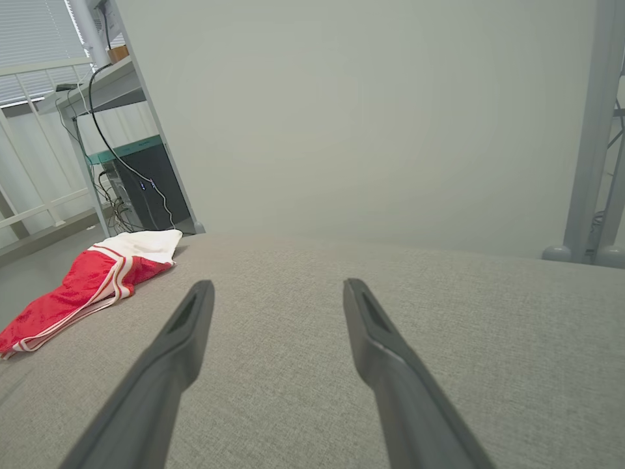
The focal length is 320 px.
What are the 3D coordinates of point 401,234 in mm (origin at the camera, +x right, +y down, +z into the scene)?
(181, 1, 692)

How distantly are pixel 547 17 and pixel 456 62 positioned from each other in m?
0.116

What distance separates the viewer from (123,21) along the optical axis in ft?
2.632

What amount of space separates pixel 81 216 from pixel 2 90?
0.877m

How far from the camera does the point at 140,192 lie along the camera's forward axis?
1517mm

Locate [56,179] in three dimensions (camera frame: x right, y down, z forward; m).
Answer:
(-1.700, -0.368, 1.942)

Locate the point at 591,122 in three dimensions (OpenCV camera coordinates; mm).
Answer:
(381, -153, 471)

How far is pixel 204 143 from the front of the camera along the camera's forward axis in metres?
0.865

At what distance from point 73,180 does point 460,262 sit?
246.4cm

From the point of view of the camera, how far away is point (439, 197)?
62.0 cm

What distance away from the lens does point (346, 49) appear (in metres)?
0.579

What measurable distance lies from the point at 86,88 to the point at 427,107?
105.7 cm

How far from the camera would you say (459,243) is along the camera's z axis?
2.098ft

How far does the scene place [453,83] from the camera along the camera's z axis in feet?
1.729

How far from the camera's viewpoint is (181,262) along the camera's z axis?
0.465 meters

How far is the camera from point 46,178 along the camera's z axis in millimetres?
1897

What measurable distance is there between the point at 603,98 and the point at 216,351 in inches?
22.65

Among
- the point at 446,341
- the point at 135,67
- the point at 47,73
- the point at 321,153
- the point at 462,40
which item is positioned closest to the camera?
the point at 446,341

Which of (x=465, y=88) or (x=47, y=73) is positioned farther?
(x=47, y=73)

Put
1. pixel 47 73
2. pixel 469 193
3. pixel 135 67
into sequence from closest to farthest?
pixel 469 193 → pixel 135 67 → pixel 47 73

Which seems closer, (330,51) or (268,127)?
(330,51)

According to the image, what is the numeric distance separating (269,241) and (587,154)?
471 millimetres

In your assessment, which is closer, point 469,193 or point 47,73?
point 469,193
